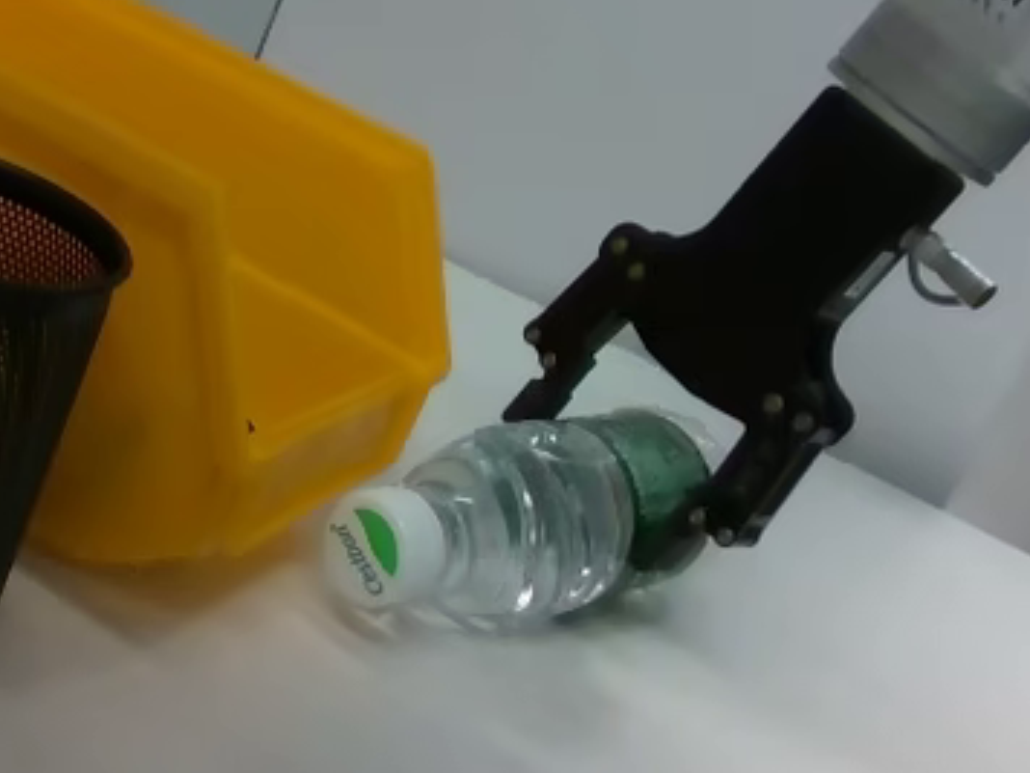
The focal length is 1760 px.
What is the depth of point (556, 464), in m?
0.534
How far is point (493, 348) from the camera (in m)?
0.803
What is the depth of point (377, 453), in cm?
54.4
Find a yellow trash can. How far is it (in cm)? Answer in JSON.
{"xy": [273, 348], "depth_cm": 57.0}
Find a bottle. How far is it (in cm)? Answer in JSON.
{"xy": [536, 519], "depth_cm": 52.0}
